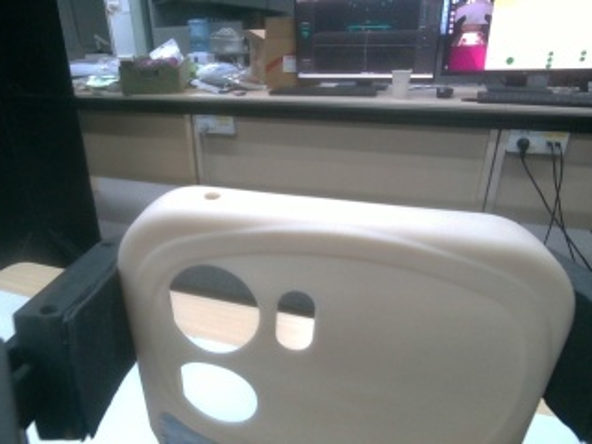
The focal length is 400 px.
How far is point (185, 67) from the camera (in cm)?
184.7
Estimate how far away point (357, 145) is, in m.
1.564
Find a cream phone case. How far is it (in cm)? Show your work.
Position in the image: (348, 324)
Edge pixels: (130, 315), (572, 315)
Size in pixels = 572 - 130 = 442 px
Physical size ~ 8.0 cm
Distance = focal length * physical size / size in pixels = 400 * 8.0 / 442 = 7.2 cm
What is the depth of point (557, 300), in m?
0.065
